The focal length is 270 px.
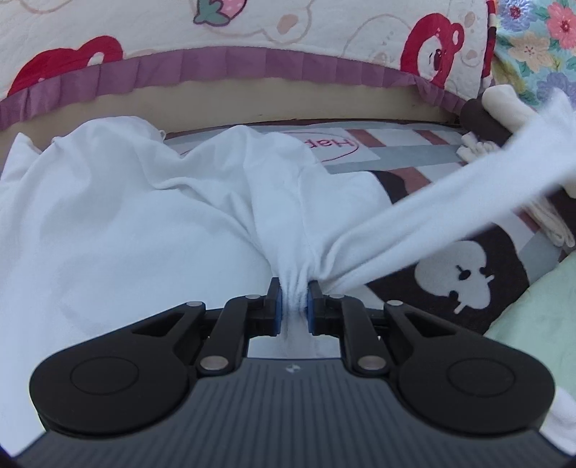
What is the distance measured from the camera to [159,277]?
0.613ft

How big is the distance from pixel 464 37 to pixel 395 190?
0.471 meters

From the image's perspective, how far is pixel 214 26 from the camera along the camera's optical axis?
0.864 ft

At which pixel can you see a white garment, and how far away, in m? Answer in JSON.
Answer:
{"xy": [125, 216], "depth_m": 0.211}

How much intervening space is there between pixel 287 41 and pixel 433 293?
1.180 ft

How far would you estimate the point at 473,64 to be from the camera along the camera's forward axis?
0.471m

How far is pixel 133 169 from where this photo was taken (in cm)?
23.1

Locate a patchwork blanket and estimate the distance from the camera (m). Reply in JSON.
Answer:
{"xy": [468, 273], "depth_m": 0.244}

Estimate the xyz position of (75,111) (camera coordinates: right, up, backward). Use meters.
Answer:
(-0.283, 0.154, -0.245)

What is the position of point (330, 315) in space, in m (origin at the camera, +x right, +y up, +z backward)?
(0.014, -0.033, -0.102)

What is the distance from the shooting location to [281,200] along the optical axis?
0.195 m

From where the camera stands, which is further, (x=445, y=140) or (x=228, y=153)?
(x=445, y=140)

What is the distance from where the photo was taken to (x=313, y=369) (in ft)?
0.199

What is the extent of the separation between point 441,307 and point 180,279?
21.7cm

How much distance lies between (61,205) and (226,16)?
11.32 inches

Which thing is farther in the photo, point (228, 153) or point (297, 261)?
point (228, 153)

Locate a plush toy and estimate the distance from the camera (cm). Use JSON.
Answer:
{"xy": [504, 104], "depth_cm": 33.7}

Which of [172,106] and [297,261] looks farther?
[172,106]

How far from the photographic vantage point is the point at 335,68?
0.375 metres

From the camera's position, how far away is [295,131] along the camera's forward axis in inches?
15.53
